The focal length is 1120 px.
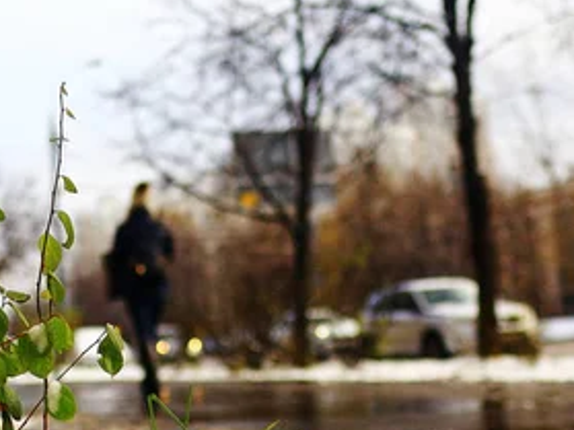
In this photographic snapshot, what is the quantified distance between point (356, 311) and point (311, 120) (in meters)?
3.64

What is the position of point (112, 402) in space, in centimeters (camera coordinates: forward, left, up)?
(1268, 200, -214)

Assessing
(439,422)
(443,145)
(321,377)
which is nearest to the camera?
(439,422)

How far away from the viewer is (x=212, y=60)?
1935cm

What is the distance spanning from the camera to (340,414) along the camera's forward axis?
955 cm

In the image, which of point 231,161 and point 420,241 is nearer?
point 231,161

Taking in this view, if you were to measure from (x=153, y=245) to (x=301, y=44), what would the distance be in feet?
33.9

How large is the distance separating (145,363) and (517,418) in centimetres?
352

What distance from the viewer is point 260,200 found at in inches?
899

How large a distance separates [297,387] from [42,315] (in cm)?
1181

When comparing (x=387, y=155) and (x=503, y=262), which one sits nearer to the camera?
(x=387, y=155)

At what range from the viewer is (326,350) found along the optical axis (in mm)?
26514

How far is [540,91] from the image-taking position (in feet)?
60.4

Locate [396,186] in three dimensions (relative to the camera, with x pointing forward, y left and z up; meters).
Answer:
(59.99, -5.79, 1.54)

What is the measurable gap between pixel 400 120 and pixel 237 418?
37.4 feet

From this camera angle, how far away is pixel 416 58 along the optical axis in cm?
1834

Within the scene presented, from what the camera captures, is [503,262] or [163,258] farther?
[503,262]

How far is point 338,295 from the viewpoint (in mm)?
20914

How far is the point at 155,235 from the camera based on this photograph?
10.9 metres

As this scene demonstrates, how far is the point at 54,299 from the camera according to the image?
2788mm

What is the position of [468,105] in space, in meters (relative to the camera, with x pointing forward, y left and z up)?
(17.56, -2.81, 1.70)

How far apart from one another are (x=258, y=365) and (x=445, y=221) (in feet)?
116

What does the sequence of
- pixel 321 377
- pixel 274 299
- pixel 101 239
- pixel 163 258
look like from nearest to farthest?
pixel 163 258 < pixel 321 377 < pixel 274 299 < pixel 101 239
